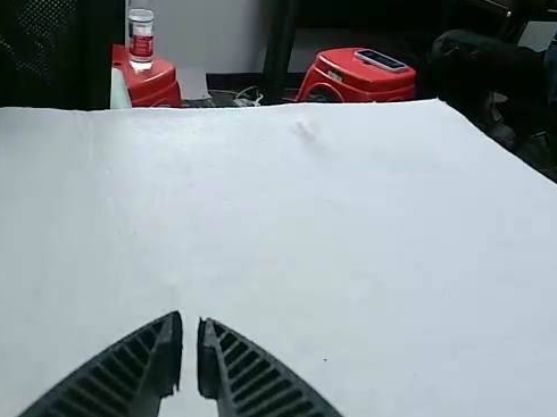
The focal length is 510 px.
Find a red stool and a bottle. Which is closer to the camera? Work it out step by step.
Red stool: pixel (337, 71), depth ≈ 137.9 cm
Bottle: pixel (140, 2), depth ≈ 119.8 cm
Depths: 119.8 < 137.9
Closer to the camera: bottle
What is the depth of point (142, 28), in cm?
121.0
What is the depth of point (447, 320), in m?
0.291
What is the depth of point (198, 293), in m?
0.288
